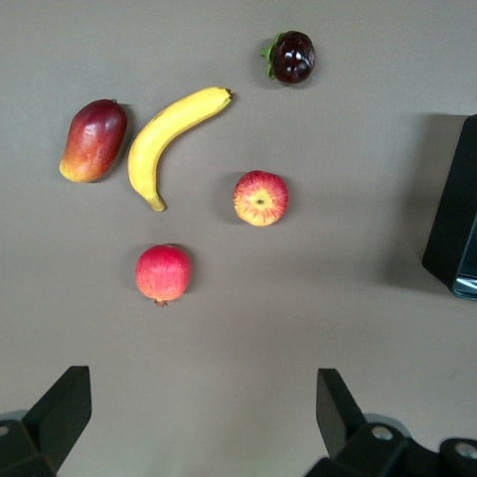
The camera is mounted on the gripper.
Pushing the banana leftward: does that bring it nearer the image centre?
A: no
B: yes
A
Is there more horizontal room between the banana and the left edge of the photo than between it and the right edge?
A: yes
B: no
B
